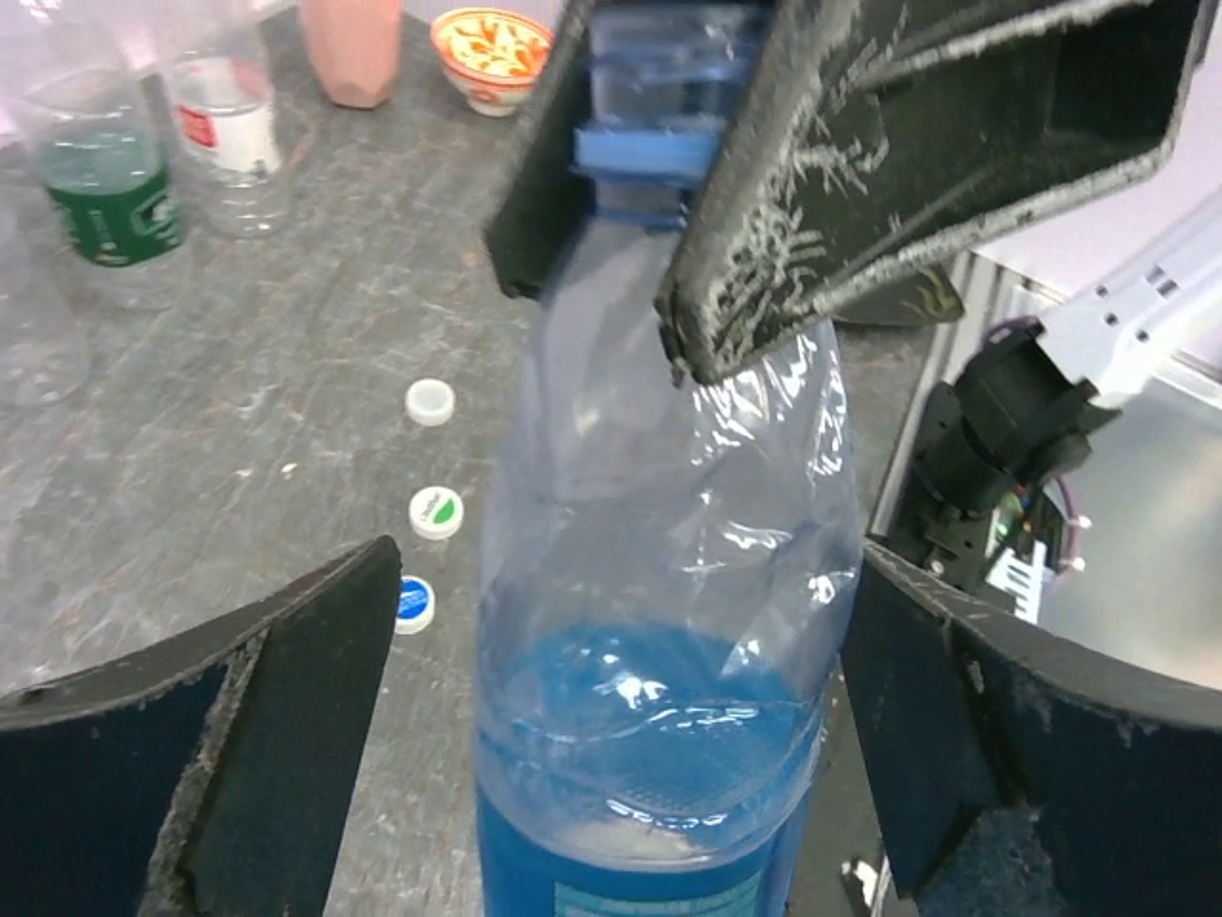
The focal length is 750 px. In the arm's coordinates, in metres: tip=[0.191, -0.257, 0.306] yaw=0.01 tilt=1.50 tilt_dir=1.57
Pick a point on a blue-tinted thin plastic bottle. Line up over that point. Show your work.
Blue-tinted thin plastic bottle: at (659, 633)
Where the gripper would land: (613, 554)
Error right in the image ≈ 0.000 m
Error up in the image ≈ -0.032 m
Image right, in the arm's axes = (cos(yaw), sin(yaw)) = (cos(0.01), sin(0.01)) = (1.000, 0.010)
Image up, in the arm's axes = (-sin(yaw), cos(yaw)) = (-0.010, 1.000)
Move = error right × image right + error up × image up = 0.000 × (1.000, 0.010) + (-0.032) × (-0.010, 1.000) = (0.000, -0.032) m
New position = tip + move = (0.191, -0.257) + (0.000, -0.032) = (0.191, -0.289) m
Distance to move = √(0.000² + (-0.032)²) = 0.032 m
Lined up before moving (within 0.02 m)? 0.032 ≥ 0.02, so no
